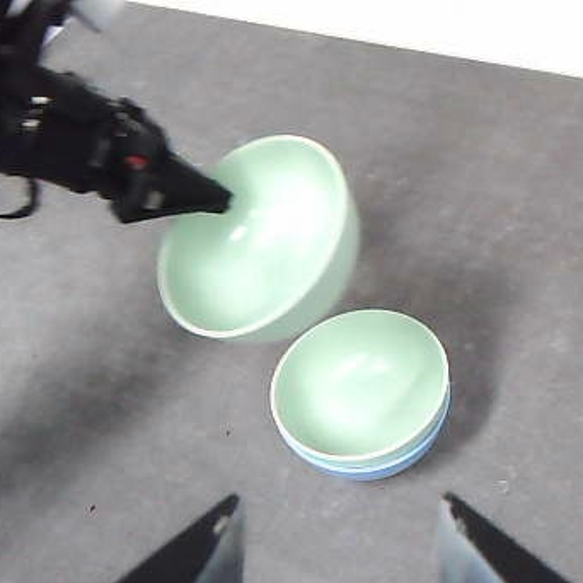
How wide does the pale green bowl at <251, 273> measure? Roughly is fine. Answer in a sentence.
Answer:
To fit around the pale green bowl at <251, 273>, the fingers should spread 15 centimeters.
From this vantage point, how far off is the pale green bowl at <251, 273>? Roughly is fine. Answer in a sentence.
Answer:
From where the picture was taken, the pale green bowl at <251, 273> is about 57 centimeters away.
